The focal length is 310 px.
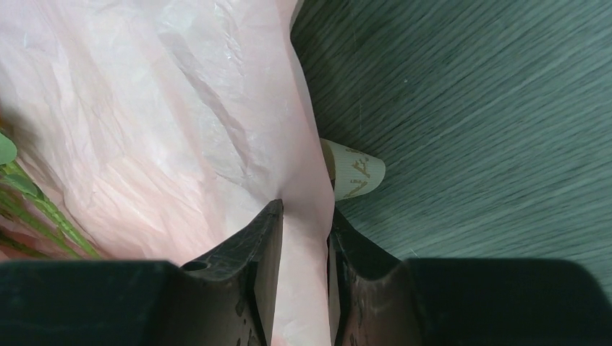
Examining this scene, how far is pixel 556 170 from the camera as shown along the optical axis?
0.105m

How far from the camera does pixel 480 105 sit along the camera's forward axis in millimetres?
106

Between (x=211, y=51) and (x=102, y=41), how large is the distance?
0.075m

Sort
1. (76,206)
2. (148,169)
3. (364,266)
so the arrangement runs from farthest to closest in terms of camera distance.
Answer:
1. (76,206)
2. (148,169)
3. (364,266)

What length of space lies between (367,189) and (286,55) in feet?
0.211

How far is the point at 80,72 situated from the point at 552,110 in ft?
0.778

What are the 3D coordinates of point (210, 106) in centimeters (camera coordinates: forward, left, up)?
(15.5, 4.7, 3.3)

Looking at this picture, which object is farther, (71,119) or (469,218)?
(71,119)

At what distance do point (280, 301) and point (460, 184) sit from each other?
0.457ft

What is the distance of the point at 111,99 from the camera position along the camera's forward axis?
0.609 ft

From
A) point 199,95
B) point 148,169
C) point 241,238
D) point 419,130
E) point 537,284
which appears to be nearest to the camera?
point 537,284

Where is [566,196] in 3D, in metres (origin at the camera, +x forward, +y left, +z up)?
(0.107, -0.091, -0.008)

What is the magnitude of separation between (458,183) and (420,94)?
0.125 ft

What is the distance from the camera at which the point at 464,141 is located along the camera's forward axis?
0.113 m

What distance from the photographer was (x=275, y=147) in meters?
0.149

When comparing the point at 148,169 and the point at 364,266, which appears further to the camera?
the point at 148,169

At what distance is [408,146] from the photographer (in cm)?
12.3

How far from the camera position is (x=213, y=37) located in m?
0.135

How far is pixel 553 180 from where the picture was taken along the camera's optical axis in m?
0.107

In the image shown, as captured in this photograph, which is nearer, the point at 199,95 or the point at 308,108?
the point at 308,108

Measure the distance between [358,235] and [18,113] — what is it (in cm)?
28.3

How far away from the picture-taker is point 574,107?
3.73 inches

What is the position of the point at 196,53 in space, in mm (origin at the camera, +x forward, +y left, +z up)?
(143, 50, 55)
